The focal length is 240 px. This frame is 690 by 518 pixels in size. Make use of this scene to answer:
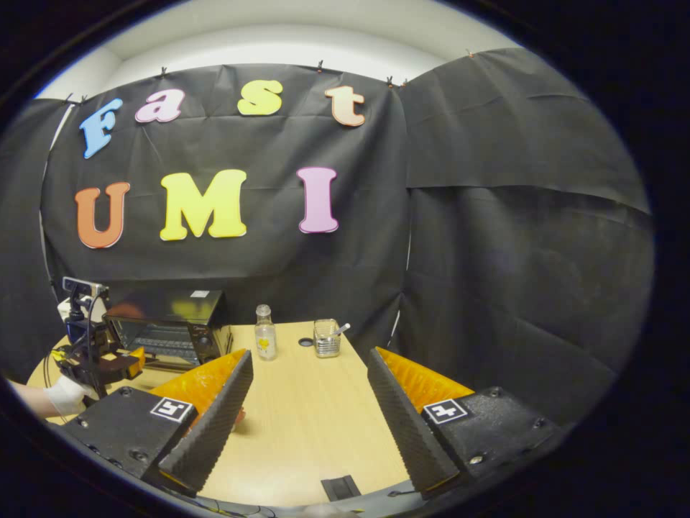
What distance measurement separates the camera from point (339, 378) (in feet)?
1.774

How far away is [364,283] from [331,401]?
653 millimetres

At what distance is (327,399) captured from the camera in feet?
1.498

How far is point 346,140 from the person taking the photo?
89.8 cm

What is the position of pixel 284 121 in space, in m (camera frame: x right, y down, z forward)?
(-0.233, -0.680, 0.797)

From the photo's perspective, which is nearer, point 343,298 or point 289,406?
point 289,406

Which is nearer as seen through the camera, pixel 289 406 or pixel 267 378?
pixel 289 406

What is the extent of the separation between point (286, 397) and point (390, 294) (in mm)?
769

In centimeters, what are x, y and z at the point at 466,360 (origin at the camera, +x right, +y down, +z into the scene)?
(48.5, 42.9, 71.3)

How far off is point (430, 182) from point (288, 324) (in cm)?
89.0

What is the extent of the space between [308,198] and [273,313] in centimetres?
56.7

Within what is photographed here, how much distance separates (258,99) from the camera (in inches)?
28.60

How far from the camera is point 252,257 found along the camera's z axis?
2.780 feet

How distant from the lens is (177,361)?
1.483 ft

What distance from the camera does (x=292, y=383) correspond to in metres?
0.506

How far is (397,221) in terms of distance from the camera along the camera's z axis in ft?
3.402

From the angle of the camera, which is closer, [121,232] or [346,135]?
[121,232]

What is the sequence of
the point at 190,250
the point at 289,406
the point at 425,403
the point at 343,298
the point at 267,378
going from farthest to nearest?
the point at 343,298 → the point at 190,250 → the point at 267,378 → the point at 289,406 → the point at 425,403

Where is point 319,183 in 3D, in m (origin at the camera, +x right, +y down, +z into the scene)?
(-0.097, -0.355, 0.892)

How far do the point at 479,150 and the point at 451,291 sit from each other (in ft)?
2.003

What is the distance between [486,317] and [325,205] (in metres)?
0.787

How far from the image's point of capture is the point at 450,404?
0.233 ft

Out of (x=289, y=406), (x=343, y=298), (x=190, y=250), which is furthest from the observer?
(x=343, y=298)
